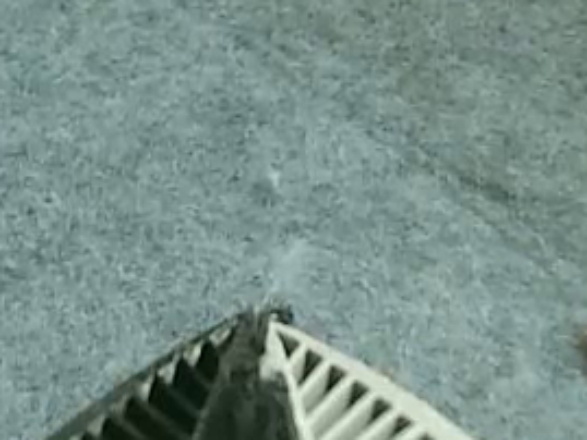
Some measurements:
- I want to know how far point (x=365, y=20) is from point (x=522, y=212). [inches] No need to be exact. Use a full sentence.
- The segment joining point (x=365, y=20) and point (x=522, y=212) has a length of 3 inches.
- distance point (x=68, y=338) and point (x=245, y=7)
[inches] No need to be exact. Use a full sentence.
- Point (x=245, y=7) lies at a distance from point (x=68, y=338) of about 4 inches.
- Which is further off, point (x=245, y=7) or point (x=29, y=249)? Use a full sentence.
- Of point (x=245, y=7) and point (x=29, y=249), the one farther from the camera is point (x=245, y=7).
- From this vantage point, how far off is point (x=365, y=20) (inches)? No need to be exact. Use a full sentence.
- From where the picture was taken, point (x=365, y=20) is about 11 inches away.
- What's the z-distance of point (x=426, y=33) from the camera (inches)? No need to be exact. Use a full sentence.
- In this image, the depth of point (x=426, y=33) is roughly 11 inches.
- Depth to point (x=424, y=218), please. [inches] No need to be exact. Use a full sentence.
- Looking through the camera, point (x=424, y=218) is about 10 inches away.
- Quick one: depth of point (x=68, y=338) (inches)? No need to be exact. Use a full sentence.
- The range from the camera to point (x=68, y=338) is 9 inches.
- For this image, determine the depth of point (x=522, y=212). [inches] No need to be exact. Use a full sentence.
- The estimated depth of point (x=522, y=212) from the camera is 10 inches.
